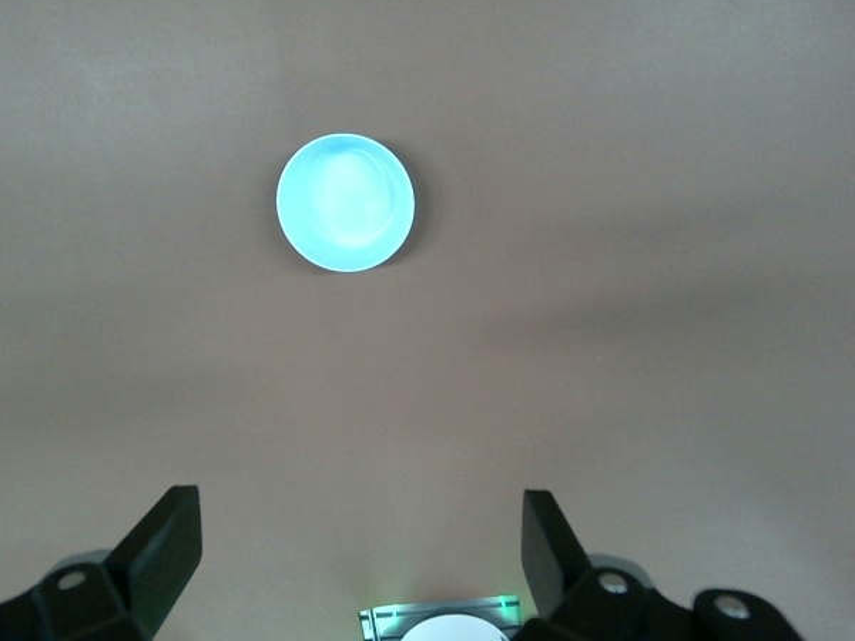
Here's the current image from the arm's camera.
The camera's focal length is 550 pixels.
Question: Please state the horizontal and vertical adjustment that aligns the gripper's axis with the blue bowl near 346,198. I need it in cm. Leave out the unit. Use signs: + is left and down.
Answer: 3.8, -11.4

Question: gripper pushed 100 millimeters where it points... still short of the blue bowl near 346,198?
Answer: Yes.

